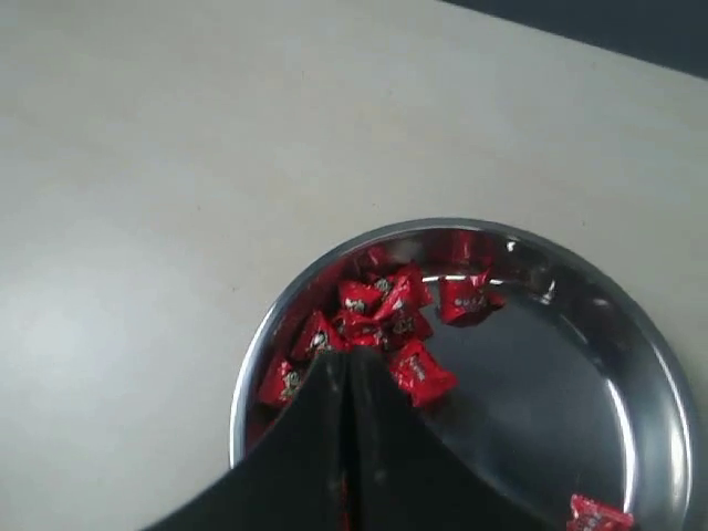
Prompt: Along the viewing direction, how far away is the spot at (575, 199)? I need it in cm.
Response: 38.6 centimeters.

Prompt: Out of the spot at (248, 129) and the spot at (678, 298), which is closer in?
Response: The spot at (678, 298).

Prompt: Which is farther out, the spot at (43, 387) or the spot at (620, 89)?
Response: The spot at (620, 89).

Prompt: Judge whether the spot at (634, 239) lies more than 70 centimeters away from the camera. Return a boolean.
Response: False

Prompt: If I'm looking through this camera, how far away is the spot at (467, 177)? I need it in cm.
Response: 40.6 centimeters.

Prompt: how far away is the spot at (575, 199) from the spot at (43, 387)
I need it in cm.
Response: 37.1 centimeters.

